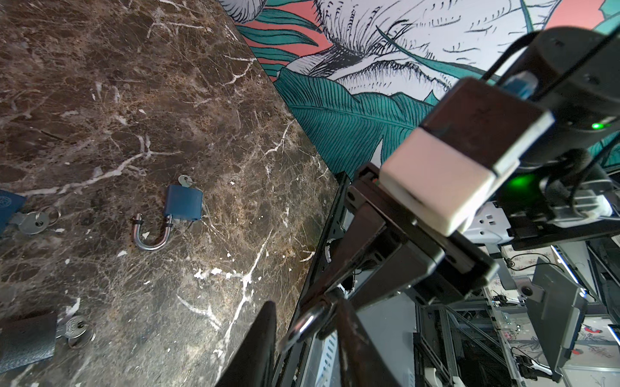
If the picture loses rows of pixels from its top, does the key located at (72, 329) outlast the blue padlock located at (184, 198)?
Yes.
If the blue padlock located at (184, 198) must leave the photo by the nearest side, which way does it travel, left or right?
Left.
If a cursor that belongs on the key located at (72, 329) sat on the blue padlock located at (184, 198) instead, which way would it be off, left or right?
Right.
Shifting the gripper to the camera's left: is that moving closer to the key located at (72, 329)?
Yes.
